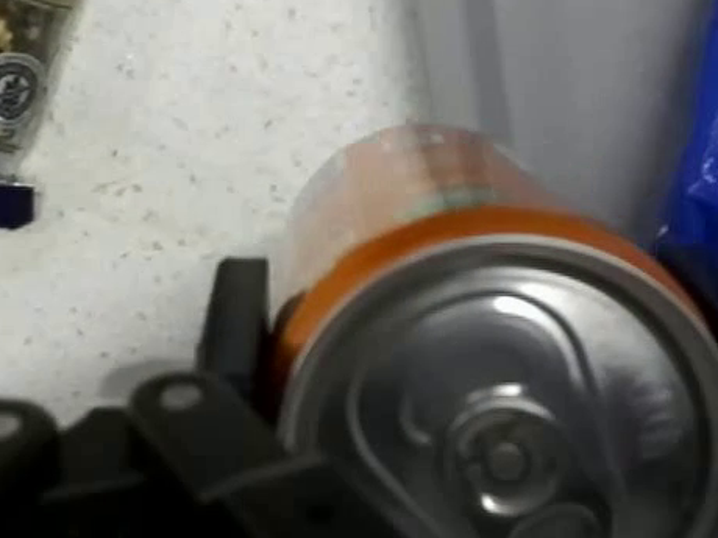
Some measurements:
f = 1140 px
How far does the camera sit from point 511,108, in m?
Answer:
0.296
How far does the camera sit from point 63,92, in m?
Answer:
0.298
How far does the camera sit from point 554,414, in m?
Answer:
0.143
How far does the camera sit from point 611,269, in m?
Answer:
0.140
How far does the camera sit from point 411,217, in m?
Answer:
0.150
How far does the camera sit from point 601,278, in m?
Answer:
0.141
